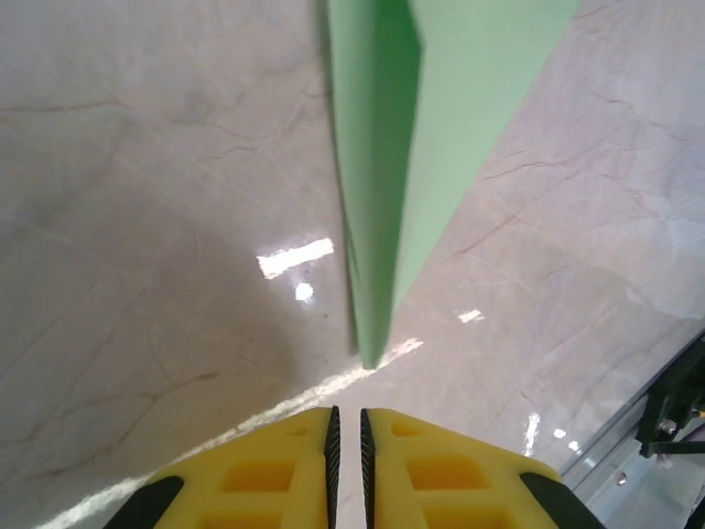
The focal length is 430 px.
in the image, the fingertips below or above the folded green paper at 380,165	below
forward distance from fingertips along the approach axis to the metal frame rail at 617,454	14.3 cm
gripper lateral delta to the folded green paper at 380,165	0.6 cm right
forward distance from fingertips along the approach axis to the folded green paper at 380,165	2.3 cm
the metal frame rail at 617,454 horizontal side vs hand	right
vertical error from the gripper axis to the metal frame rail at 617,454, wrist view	17.8 cm down
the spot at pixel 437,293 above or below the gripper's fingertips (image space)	above
